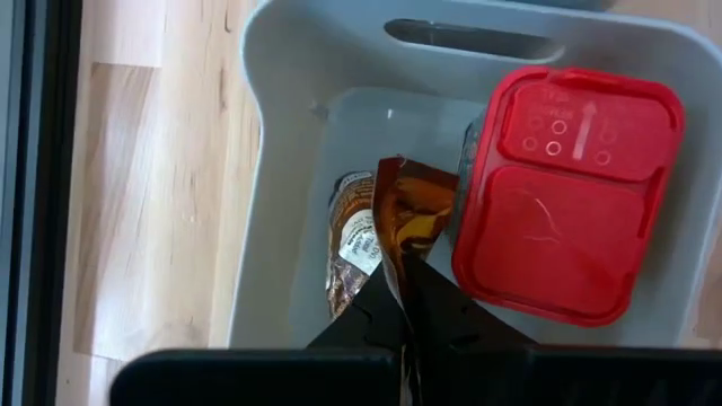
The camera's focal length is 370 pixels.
Considering only width, is the red-lidded box located at <580, 141> too wide to pass between fingers opened to 10 cm? Yes or no?
Answer:
no
From the camera's view, to reach the red-lidded box located at <580, 141>, which way must the light grey bin located at <367, 96> travel horizontally?
Answer:
right
The red-lidded box located at <580, 141> is where the light grey bin located at <367, 96> needs to go. Does it have to move closer to the camera or farther from the camera?
Answer:
closer
